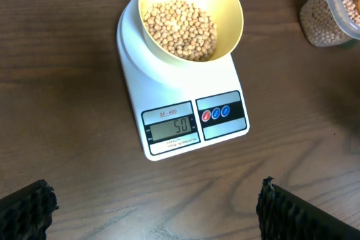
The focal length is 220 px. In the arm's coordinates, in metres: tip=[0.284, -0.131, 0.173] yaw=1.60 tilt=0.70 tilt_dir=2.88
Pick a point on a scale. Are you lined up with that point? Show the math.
Scale: pixel (136, 92)
Where the gripper would land if lowered vertically: (123, 177)
Gap right in the picture: about 0.010 m
Gap up in the picture: about 0.101 m
Picture right, in the arm's axes = (cos(yaw), sin(yaw)) = (cos(1.60), sin(1.60)) = (-0.029, 1.000)
Picture up, in the arm's axes = (-sin(yaw), cos(yaw)) = (-1.000, -0.029)
Move = gap right * picture right + gap up * picture up = 0.010 * (-0.029, 1.000) + 0.101 * (-1.000, -0.029) = (-0.101, 0.007) m
Goal = tip + move = (0.284, -0.131) + (-0.101, 0.007) = (0.183, -0.124) m
Distance to move = sqrt((-0.101)^2 + 0.007^2) = 0.101 m
Lined up (within 0.02 m)? 0.101 >= 0.02, so no
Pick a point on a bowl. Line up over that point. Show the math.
Bowl: pixel (229, 39)
Where the gripper would land if lowered vertically: (123, 177)
Gap right in the picture: about 0.111 m
Gap up in the picture: about 0.159 m
Picture right, in the arm's axes = (cos(yaw), sin(yaw)) = (cos(1.60), sin(1.60)) = (-0.029, 1.000)
Picture up, in the arm's axes = (-sin(yaw), cos(yaw)) = (-1.000, -0.029)
Move = gap right * picture right + gap up * picture up = 0.111 * (-0.029, 1.000) + 0.159 * (-1.000, -0.029) = (-0.162, 0.106) m
Goal = tip + move = (0.284, -0.131) + (-0.162, 0.106) = (0.122, -0.025) m
Distance to move = sqrt((-0.162)^2 + 0.106^2) = 0.194 m
Lined up to begin with (within 0.02 m)? 0.194 >= 0.02, so no
